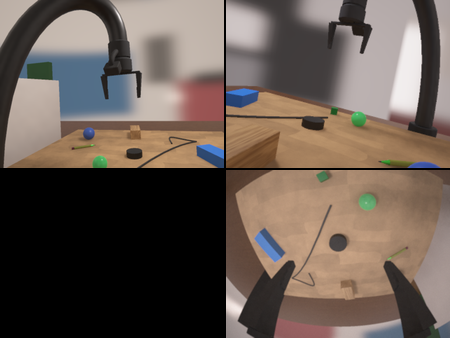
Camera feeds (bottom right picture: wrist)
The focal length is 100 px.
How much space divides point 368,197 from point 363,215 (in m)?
0.065

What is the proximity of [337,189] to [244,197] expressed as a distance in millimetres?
333

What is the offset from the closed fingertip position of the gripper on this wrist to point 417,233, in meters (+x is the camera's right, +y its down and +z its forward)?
(0.279, -0.083, 0.178)

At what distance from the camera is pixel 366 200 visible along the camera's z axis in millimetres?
196

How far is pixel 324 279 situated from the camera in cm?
41.6

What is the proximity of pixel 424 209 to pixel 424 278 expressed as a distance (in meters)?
0.448

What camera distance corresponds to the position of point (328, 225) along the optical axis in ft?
0.907

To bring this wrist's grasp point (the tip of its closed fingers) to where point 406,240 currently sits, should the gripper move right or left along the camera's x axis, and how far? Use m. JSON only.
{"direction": "right", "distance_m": 0.240}

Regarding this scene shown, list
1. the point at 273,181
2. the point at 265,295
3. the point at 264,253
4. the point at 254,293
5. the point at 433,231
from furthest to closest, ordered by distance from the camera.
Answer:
the point at 254,293, the point at 264,253, the point at 433,231, the point at 273,181, the point at 265,295

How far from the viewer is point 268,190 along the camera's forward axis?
0.673 ft

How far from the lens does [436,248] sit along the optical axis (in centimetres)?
34.6

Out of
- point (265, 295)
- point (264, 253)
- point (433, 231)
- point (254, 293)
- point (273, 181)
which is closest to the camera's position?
point (265, 295)

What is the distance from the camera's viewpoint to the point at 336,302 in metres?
2.069

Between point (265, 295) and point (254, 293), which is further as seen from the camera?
point (254, 293)

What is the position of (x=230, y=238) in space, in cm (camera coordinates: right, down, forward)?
(-210.3, -29.6, 113.1)

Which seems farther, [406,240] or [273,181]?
[406,240]

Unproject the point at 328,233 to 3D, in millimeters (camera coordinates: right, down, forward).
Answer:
(-29, -60, 292)

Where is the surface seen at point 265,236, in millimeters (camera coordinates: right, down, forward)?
(-242, -59, 272)

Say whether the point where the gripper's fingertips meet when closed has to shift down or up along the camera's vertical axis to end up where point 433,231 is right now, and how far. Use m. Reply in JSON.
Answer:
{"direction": "up", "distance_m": 0.098}

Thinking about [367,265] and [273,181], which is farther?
[367,265]

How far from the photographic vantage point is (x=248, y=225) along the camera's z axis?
0.267 m

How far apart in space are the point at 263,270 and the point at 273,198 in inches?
74.59

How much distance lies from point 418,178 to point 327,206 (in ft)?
0.962

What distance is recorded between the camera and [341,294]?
48.4 centimetres

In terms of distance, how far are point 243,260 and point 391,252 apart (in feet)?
8.001

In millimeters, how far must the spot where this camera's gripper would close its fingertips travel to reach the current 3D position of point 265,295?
69

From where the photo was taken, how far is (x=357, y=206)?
0.241 metres
